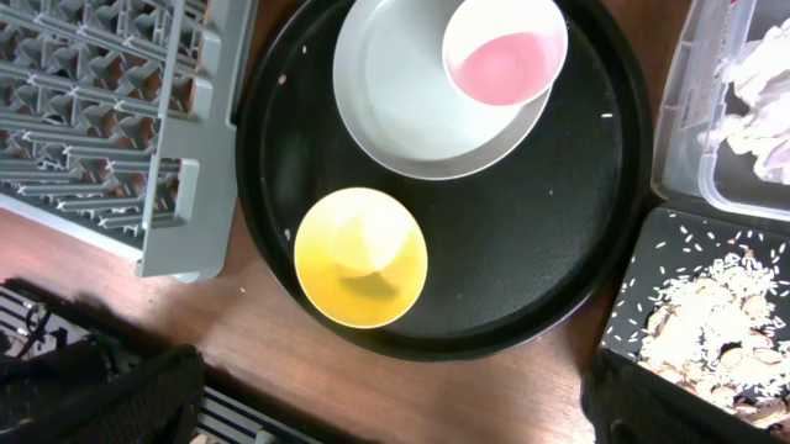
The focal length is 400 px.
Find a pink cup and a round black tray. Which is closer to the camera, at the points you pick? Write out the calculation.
Pink cup: pixel (506, 35), depth ≈ 26.2 cm
Round black tray: pixel (527, 223), depth ≈ 34.7 cm
Compare the depths: 26.2 < 34.7
Closer: pink cup
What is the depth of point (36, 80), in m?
0.44
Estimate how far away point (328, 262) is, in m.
0.38
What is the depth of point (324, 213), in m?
0.35
